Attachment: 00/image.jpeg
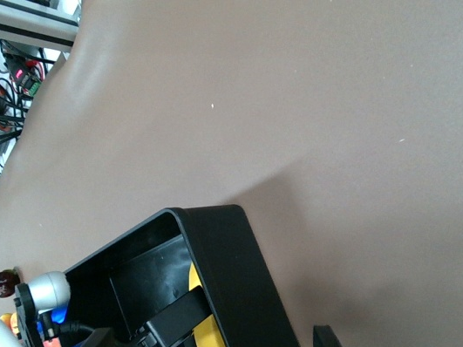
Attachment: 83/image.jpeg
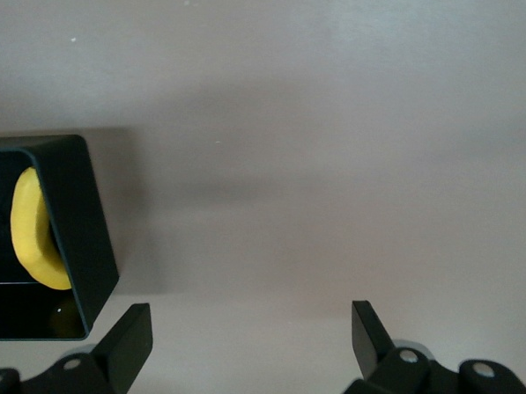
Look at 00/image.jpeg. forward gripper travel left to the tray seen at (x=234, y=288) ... 14.0 cm
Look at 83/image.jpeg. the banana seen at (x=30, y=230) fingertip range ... 40.9 cm
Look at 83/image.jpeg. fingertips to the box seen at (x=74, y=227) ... 31.3 cm
